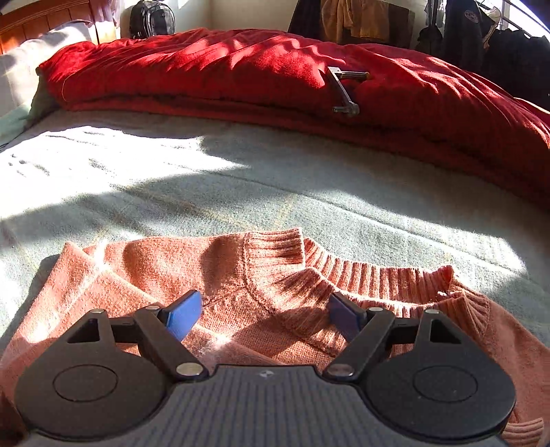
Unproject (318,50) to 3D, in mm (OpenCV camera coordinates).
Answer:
(107, -379, 414)

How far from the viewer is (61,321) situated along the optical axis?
13.4 centimetres

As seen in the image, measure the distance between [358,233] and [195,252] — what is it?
0.448ft

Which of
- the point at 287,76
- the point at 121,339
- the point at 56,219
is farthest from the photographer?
the point at 287,76

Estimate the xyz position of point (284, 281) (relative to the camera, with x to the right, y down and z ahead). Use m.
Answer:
(0.012, 0.030, 0.168)

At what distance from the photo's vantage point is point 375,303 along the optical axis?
0.472 feet

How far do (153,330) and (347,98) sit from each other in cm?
36.3

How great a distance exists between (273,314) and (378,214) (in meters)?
0.145

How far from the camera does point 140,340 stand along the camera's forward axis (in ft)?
0.261

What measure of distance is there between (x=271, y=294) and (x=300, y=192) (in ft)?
0.403

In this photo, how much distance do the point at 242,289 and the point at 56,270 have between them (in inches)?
6.40

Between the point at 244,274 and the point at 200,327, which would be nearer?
the point at 200,327

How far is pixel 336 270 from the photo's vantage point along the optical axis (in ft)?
0.605

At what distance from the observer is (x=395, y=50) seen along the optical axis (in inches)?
17.29

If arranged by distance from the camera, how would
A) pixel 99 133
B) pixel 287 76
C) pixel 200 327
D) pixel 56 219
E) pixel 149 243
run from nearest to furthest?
pixel 200 327 → pixel 149 243 → pixel 56 219 → pixel 287 76 → pixel 99 133

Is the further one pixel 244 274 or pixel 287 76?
pixel 287 76

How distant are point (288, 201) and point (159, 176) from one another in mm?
154

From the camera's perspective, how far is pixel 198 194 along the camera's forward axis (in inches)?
9.78

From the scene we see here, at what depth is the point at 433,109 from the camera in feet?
0.887

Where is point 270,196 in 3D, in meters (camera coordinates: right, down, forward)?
(0.004, -0.038, 0.244)

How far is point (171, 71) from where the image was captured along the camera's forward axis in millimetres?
386

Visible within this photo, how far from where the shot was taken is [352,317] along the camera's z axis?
0.105m

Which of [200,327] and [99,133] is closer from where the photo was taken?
[200,327]
